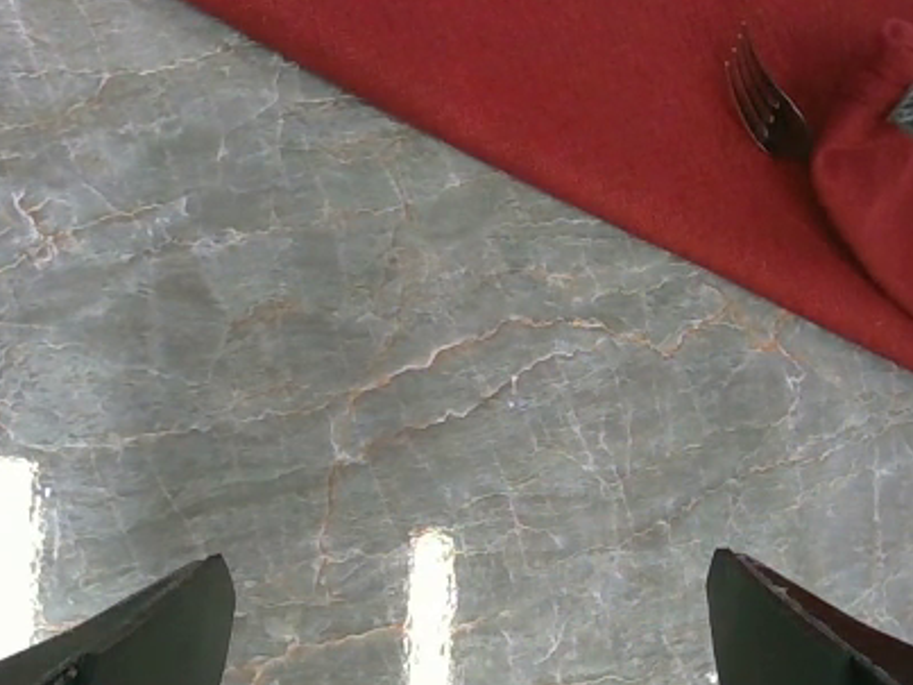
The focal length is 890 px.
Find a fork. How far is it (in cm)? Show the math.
Position in the image: (773, 121)
Edge pixels: (731, 56), (800, 160)
Apparent span = √((800 - 731)² + (160 - 56)²) = 125 px
True span ≈ 5.1 cm
Distance = focal length × true span / apparent span = 890 × 5.1 / 125 = 36.3 cm
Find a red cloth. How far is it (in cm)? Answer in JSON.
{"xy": [558, 46], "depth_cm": 32.8}
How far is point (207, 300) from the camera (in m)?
0.29
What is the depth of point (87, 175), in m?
0.28
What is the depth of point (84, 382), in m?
0.28
